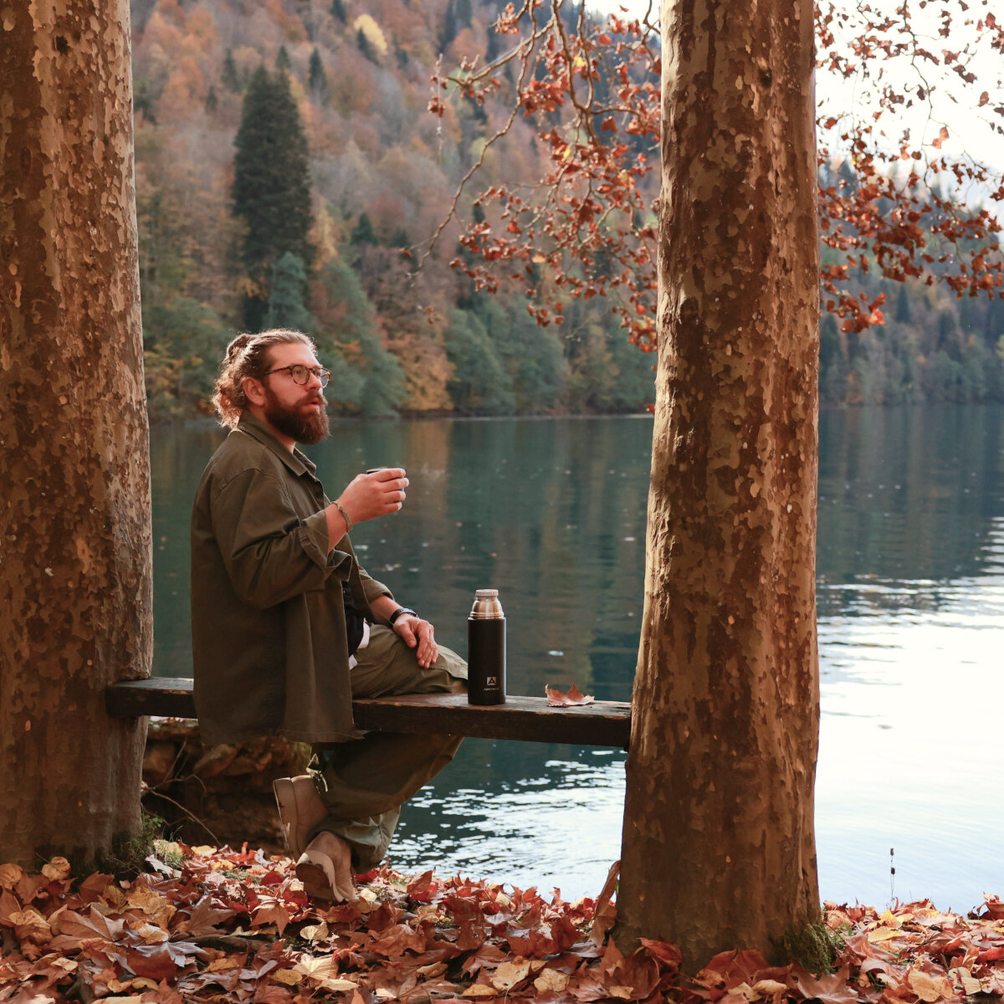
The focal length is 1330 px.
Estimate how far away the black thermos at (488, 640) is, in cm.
405.9
